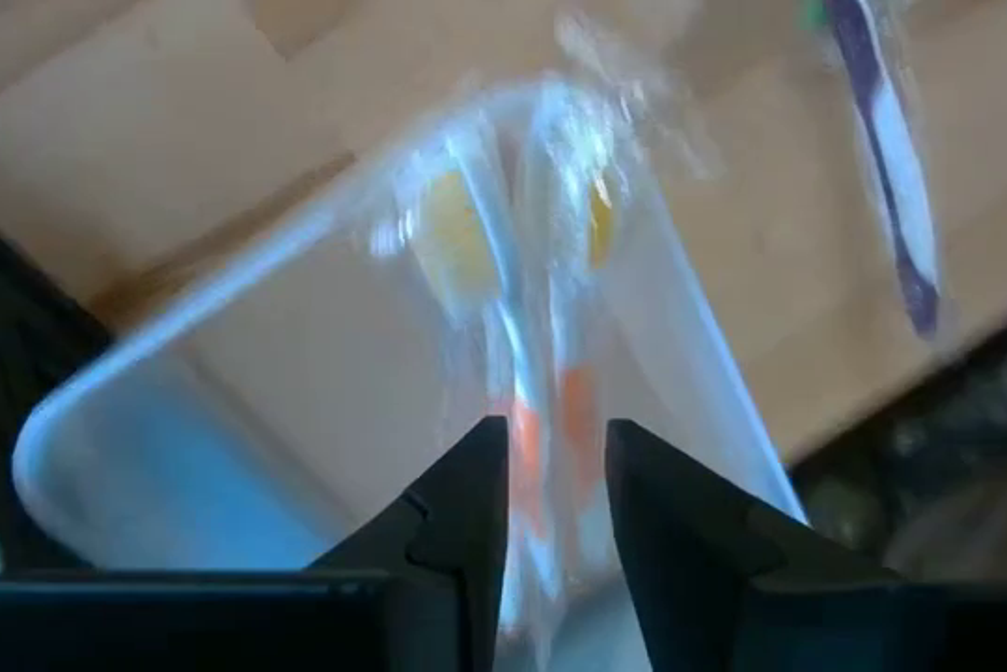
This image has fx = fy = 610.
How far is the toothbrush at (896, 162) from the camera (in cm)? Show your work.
Real size ≈ 1.6 cm
Edges: (873, 169), (918, 156)
Size in the image = √((918 - 873)² + (169 - 156)²) = 47 px
Depth = focal length · real size / size in the image = 610 · 1.6 / 47 = 20.8 cm
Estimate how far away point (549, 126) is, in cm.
16.6
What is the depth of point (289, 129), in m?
0.154
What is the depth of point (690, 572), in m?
0.067
